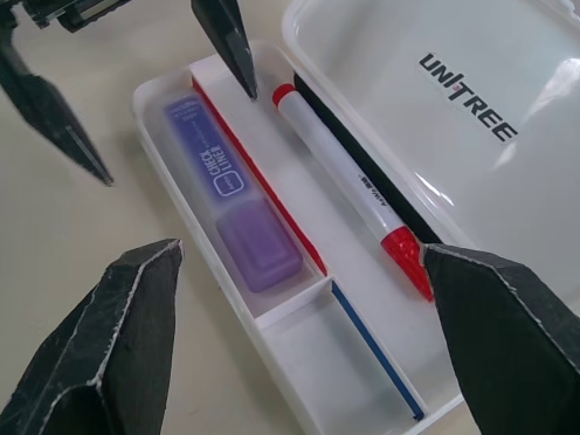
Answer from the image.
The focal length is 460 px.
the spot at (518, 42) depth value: 0.18 m
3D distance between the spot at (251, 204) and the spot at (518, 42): 0.13 m
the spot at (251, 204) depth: 0.21 m
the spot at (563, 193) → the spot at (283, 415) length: 0.14 m
